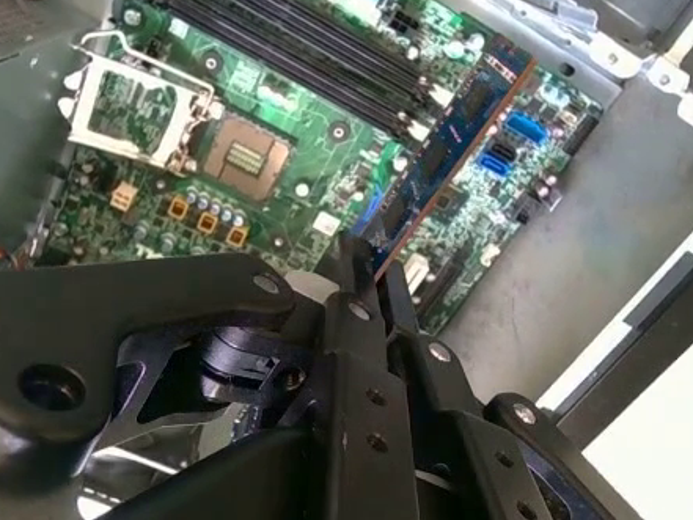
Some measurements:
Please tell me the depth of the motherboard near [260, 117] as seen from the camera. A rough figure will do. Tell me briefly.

Maybe 0.33 meters.

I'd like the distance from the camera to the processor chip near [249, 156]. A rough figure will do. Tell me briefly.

It's roughly 0.34 meters from the lens.

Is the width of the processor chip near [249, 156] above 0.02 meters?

yes

